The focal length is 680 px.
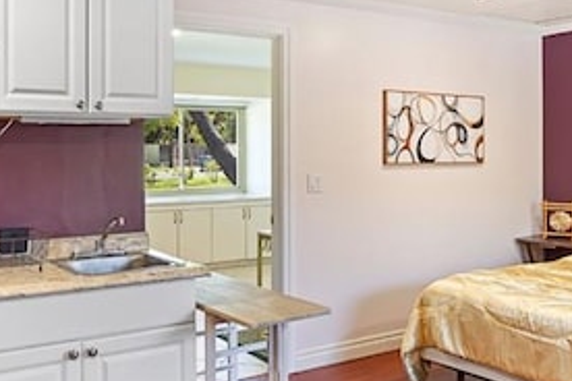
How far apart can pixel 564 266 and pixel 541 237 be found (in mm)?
1179

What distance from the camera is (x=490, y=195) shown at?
5221 millimetres

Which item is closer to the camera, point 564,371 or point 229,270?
point 564,371

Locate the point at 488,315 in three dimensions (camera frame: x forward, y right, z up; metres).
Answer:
(3.52, 0.99, -0.62)

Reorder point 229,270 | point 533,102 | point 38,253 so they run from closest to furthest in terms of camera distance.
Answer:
point 38,253 → point 533,102 → point 229,270

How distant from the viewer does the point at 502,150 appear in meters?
5.28

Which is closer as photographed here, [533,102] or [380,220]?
[380,220]

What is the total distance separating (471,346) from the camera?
360 centimetres

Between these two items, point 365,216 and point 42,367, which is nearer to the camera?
point 42,367

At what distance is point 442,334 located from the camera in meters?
3.72

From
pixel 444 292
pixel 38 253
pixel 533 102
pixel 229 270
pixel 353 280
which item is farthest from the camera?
pixel 229 270

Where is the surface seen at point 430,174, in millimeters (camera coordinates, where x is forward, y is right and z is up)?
(4854, 994, 118)

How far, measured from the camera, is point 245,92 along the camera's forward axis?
731 centimetres

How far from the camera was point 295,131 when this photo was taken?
13.6 ft

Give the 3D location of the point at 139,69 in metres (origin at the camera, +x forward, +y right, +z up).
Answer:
(2.79, -0.62, 0.51)

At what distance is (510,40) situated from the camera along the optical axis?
5288 mm

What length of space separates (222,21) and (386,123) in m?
1.38

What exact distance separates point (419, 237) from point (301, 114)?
4.29 ft

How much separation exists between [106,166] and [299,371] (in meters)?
1.87

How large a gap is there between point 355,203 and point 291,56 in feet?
3.44

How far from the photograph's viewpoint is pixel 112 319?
2.45 metres

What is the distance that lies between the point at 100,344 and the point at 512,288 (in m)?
2.19

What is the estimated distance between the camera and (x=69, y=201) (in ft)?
9.72
